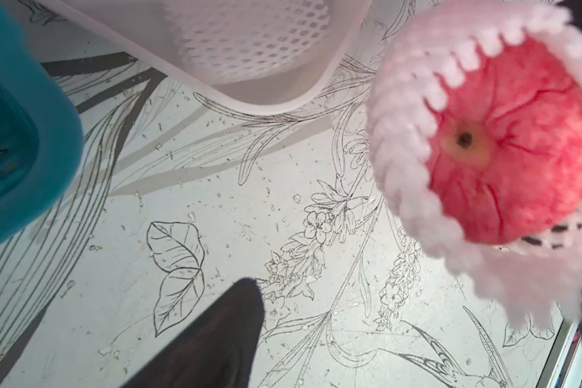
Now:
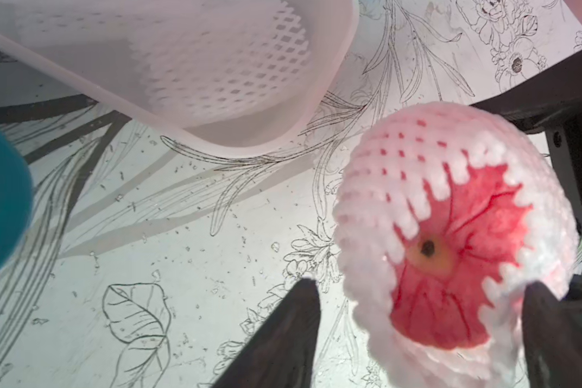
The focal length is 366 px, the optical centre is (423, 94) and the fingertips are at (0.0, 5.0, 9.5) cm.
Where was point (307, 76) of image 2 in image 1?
[327, 40]
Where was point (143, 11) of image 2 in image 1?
out of view
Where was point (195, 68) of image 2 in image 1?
[222, 30]
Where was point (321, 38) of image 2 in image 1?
[340, 3]
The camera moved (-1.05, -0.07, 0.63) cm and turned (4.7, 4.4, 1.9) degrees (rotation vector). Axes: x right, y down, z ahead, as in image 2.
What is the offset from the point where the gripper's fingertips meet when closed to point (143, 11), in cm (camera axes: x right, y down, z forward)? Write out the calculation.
In image 1: out of view, so can't triangulate
Depth ≈ 21.0 cm
Right of the camera ≈ -16.1 cm
Down from the camera ≈ -4.5 cm
Offset = (right, down, depth) − fingertips = (-16.1, -4.5, 21.0) − (0.0, 5.0, 9.5) = (-16.1, -9.5, 11.5) cm
Would closing now pinch that exact spot? no
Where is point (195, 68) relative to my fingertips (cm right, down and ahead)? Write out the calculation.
In image 1: (222, 30)
Lens distortion: small
Corrected for the turn = (222, 30) rotated by (-4.7, -4.4, -1.9) degrees = (184, 66)
Disparity in x = 184 − 195 = -11 px
Pixels from centre = 184 − 423 = -239 px
Depth = (focal length × move right − pixels from centre × move ahead) ÷ disparity = (366 × (-1.05) − (-239) × 0.63) ÷ (-11) = (-384.3 − (-150.57)) ÷ (-11) = -233.73 ÷ (-11) = 21.2 cm
Right of the camera = (x − centre x) × depth ÷ focal length = (195 − 423) × 21.2 ÷ 366 = -13.2 cm
Down from the camera = (y − centre y) × depth ÷ focal length = (68 − 94) × 21.2 ÷ 366 = -1.5 cm
Offset = (right, down, depth) − fingertips = (-13.2, -1.5, 21.2) − (0.0, 5.0, 9.5) = (-13.2, -6.5, 11.7) cm
Would closing now pinch that exact spot? no
